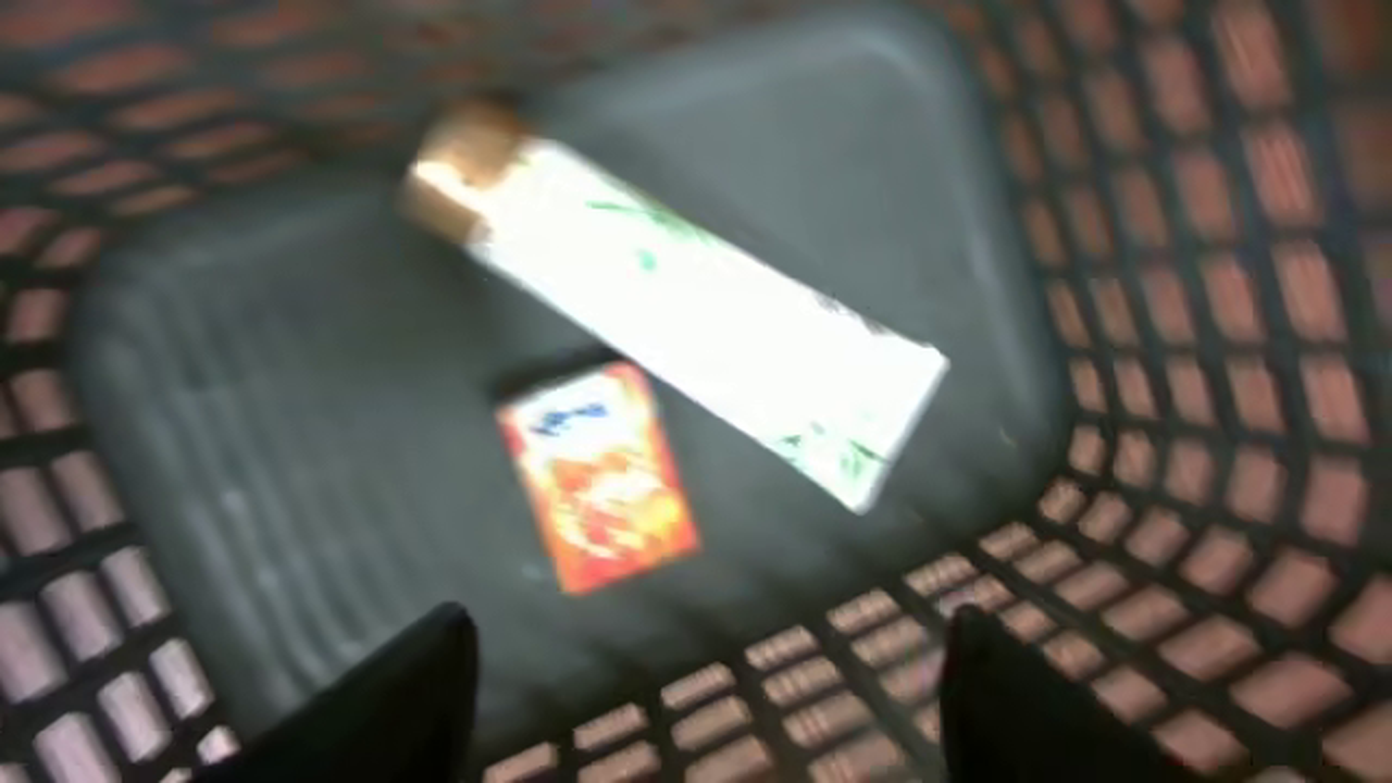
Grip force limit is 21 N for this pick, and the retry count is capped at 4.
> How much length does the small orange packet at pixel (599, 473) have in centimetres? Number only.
7.8
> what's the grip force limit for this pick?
The grip force limit is 21 N.
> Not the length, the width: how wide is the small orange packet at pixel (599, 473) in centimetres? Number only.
5.3
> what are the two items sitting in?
A dark basket with lattice sides
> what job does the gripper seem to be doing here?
It looks like it's reaching into a basket to pick out items.
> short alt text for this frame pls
Gripper view of two items in a dark basket
